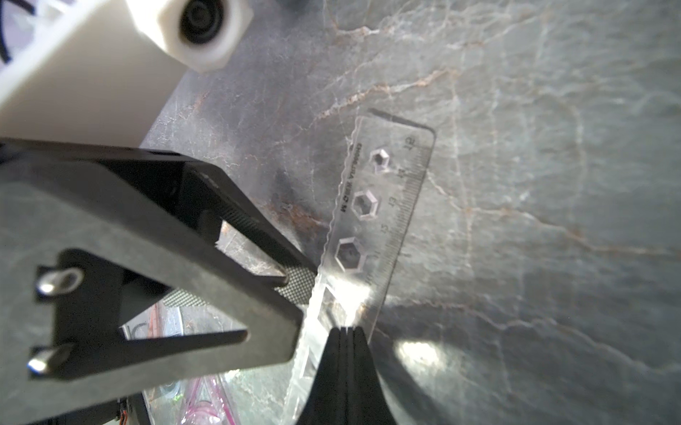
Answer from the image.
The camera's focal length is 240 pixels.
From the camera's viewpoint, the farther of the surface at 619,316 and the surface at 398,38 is the surface at 398,38.
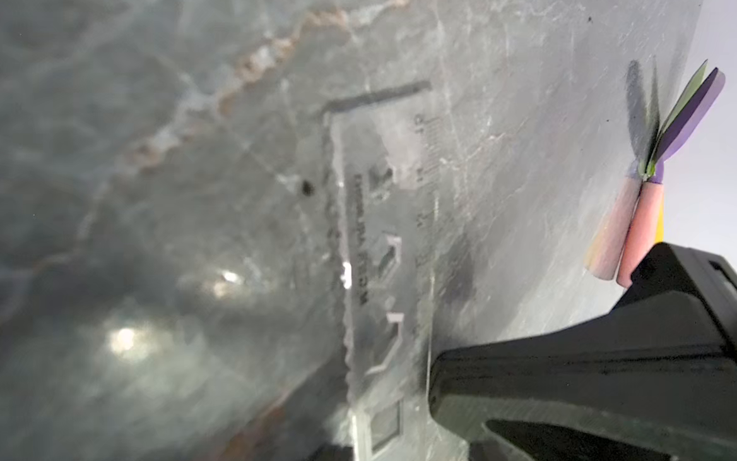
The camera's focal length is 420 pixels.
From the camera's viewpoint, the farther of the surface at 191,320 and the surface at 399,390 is the surface at 399,390.
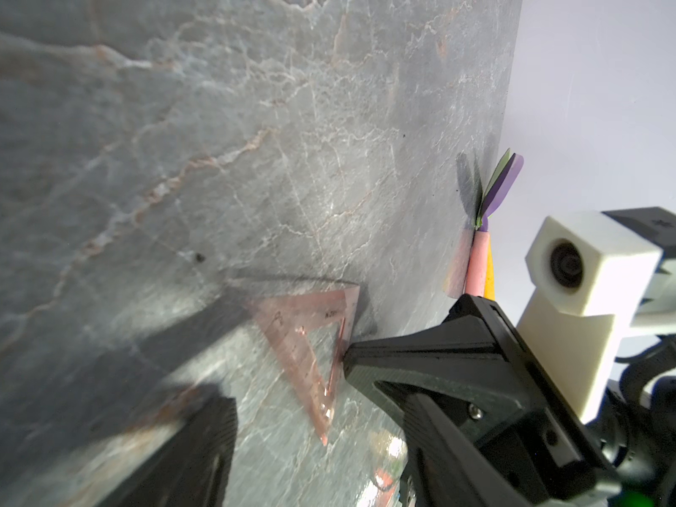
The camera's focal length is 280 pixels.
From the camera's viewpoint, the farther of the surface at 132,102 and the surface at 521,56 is the surface at 521,56.
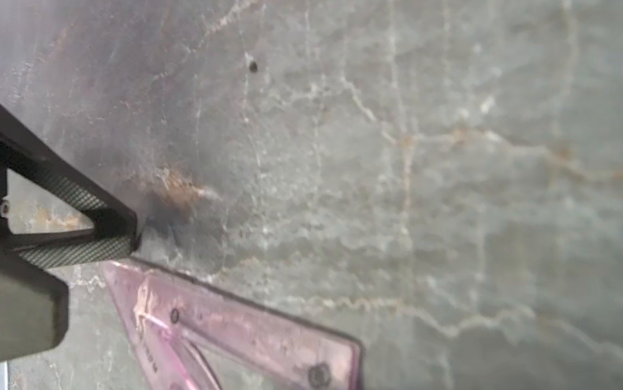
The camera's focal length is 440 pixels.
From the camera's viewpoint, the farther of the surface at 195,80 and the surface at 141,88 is the surface at 141,88.
